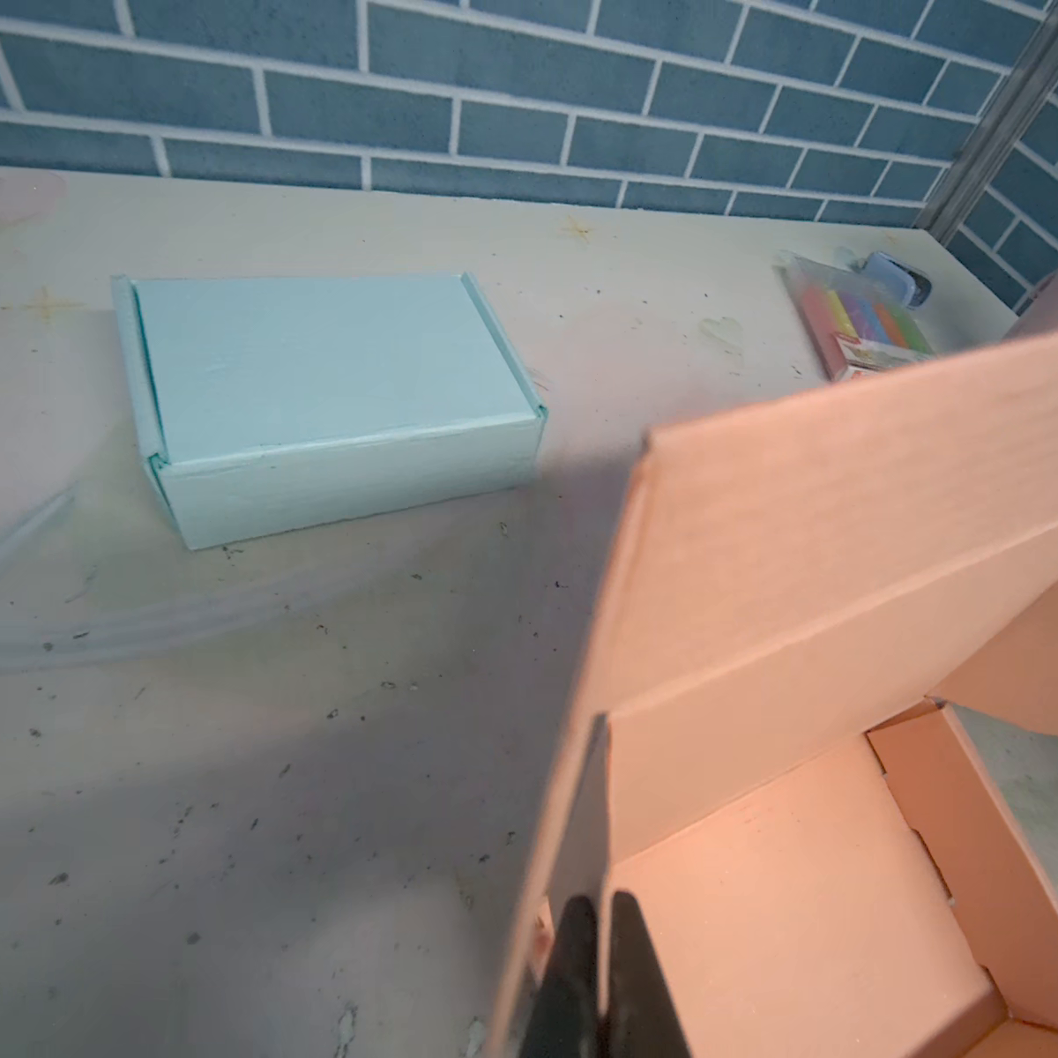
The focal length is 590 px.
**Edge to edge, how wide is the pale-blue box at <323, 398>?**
11 centimeters.

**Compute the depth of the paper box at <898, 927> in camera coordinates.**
22 centimeters.

